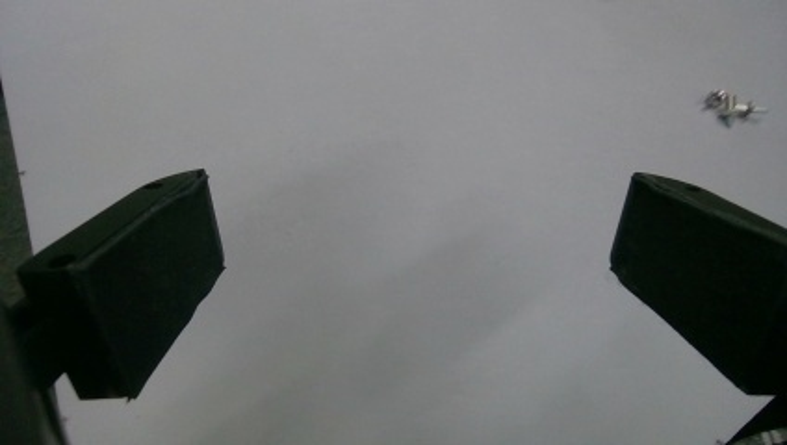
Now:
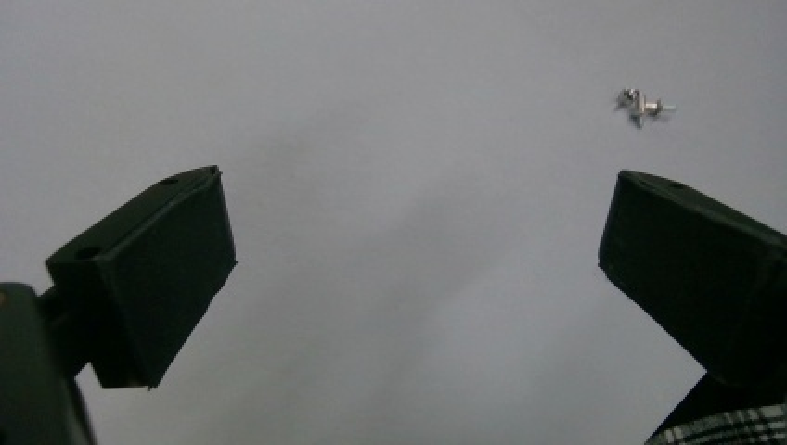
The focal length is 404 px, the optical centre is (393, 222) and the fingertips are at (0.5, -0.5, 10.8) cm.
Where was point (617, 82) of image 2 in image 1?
[705, 86]
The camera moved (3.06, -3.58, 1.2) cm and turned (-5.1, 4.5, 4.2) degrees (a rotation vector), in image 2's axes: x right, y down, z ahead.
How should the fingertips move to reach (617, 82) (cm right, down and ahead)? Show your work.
Same point in image 1: (705, 86)
Lens distortion: small
Without the rotation = (705, 86) rotated by (5.1, -4.5, -4.2) degrees = (656, 32)
Parallax in y = 32 − 82 = -50 px
Pixels from centre = 32 − 222 = -190 px
Depth = (focal length × move down − pixels from centre × move ahead) ÷ parallax = (404 × (-3.58) − (-190) × 1.2) ÷ (-50) = (-1446.32 − (-228)) ÷ (-50) = -1218.32 ÷ (-50) = 24.4 cm
Right of the camera ≈ 13.7 cm
Down from the camera ≈ -8.5 cm
From the fingertips = (right, down, depth) − fingertips = (13.7, -8.5, 24.4) − (0.5, -0.5, 10.8) = (13.2, -8.0, 13.6) cm
Between the fingers? no
